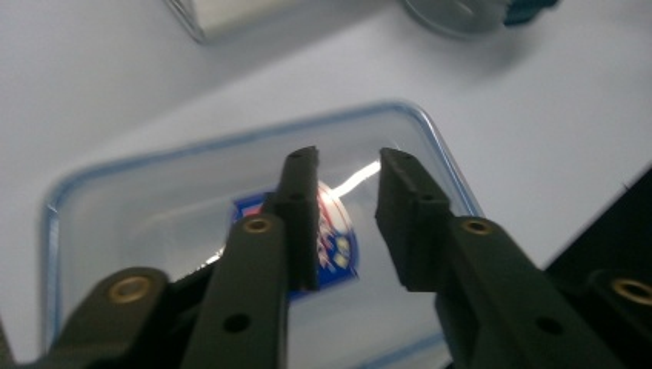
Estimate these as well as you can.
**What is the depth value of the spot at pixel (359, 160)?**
25.0 cm

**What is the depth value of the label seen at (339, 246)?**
21.4 cm

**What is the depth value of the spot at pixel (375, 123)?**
26.5 cm

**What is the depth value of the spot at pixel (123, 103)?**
24.3 cm

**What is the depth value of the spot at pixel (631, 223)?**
26.0 cm

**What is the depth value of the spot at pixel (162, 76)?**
25.7 cm

